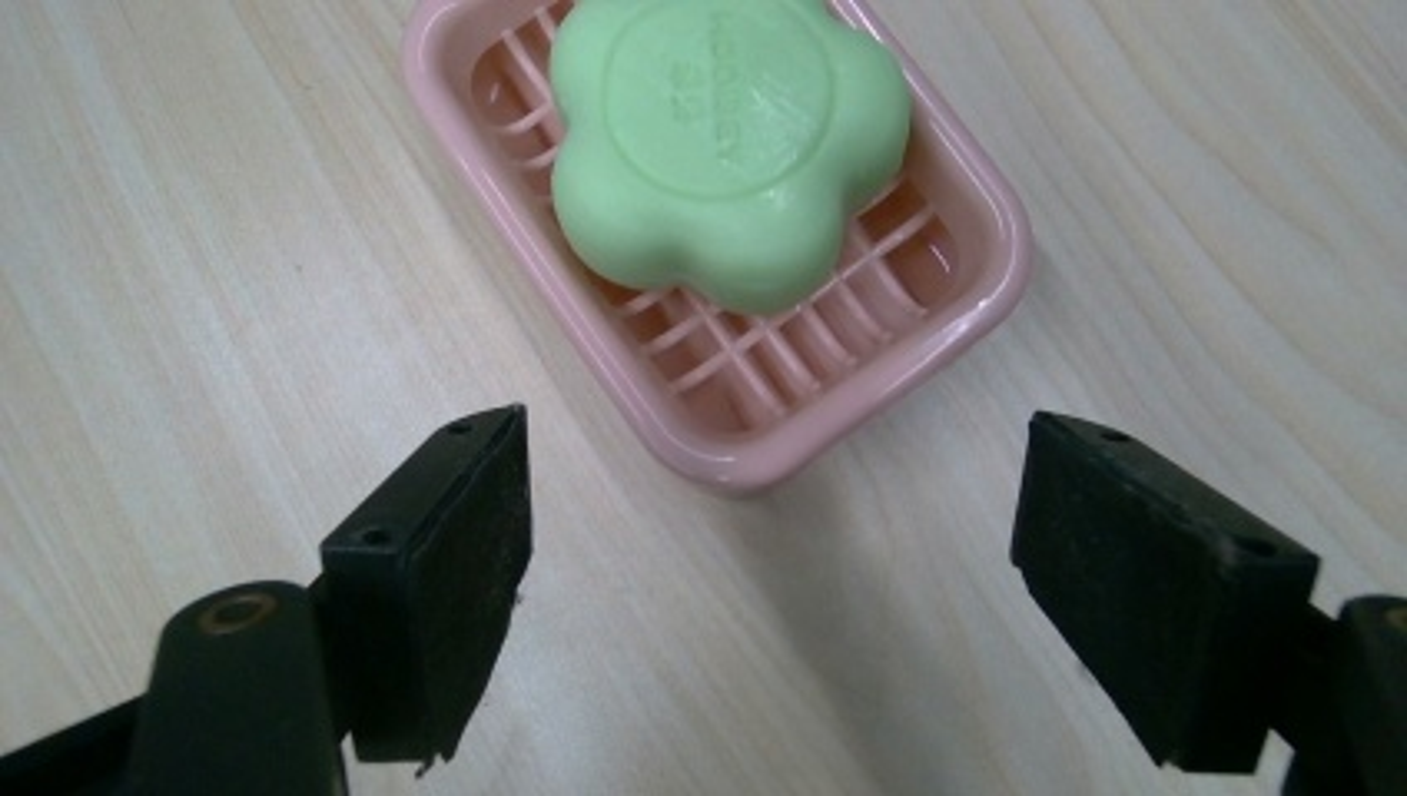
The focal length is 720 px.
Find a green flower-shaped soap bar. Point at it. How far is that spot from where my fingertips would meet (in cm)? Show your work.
Where the fingertips would meet: at (759, 439), depth ~ 11.2 cm
Green flower-shaped soap bar: at (735, 104), depth ~ 11.8 cm
Forward = object depth - fingertip depth = 11.8 - 11.2 = 0.6 cm
Right of the fingertips ~ -0.3 cm
Down from the fingertips ~ -5.5 cm
Distance = sqrt(forward**2 + right**2 + down**2) = sqrt(0.6**2 + (-0.3)**2 + (-5.5)**2) = 5.5 cm
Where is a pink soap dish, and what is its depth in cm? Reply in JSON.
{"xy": [741, 389], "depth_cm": 14.9}
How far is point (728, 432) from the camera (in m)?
0.146
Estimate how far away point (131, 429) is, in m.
0.173
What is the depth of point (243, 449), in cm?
17.1
